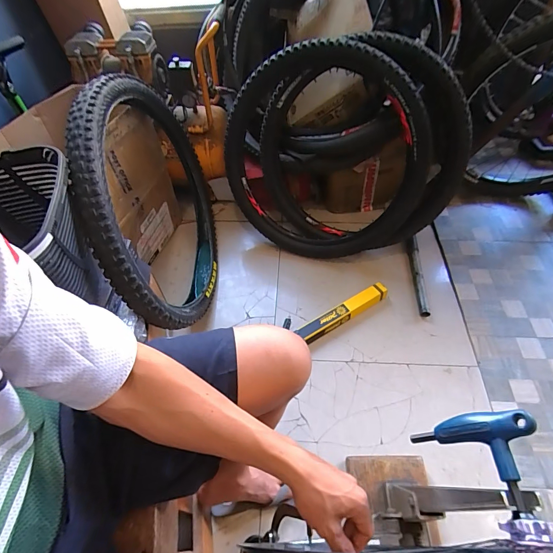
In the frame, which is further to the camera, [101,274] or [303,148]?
[303,148]

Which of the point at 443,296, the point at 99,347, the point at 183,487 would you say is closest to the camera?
the point at 99,347

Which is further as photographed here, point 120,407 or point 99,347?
point 120,407

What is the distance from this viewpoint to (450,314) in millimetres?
1115

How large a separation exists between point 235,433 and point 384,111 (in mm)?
1045

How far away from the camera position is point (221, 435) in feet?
1.25

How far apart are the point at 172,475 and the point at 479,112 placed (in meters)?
1.50

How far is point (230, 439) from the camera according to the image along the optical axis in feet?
1.26

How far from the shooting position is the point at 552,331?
105.6 centimetres

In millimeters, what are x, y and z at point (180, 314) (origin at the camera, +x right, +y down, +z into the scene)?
(-247, 98, 886)

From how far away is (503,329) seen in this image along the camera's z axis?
107.7 centimetres

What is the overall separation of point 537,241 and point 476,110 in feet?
1.78

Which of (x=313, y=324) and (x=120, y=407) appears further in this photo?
(x=313, y=324)

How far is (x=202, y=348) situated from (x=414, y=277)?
92.6 centimetres

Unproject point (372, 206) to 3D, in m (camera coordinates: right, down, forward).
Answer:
(0.398, -0.289, 1.435)

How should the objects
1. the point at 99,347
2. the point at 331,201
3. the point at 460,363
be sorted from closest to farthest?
the point at 99,347
the point at 460,363
the point at 331,201

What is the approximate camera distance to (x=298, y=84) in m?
1.06

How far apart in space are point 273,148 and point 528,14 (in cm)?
91.0

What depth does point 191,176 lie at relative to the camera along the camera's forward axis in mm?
1274

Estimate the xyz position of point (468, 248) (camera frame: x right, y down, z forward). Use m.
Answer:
(0.707, -0.104, 1.270)

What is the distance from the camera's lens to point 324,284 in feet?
3.91

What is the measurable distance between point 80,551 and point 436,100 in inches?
47.35

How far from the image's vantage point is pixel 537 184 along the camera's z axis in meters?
1.38
